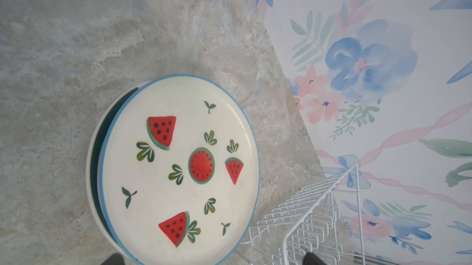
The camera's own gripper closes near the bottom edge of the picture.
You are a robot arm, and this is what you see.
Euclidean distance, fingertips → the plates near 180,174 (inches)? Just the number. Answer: 4.8
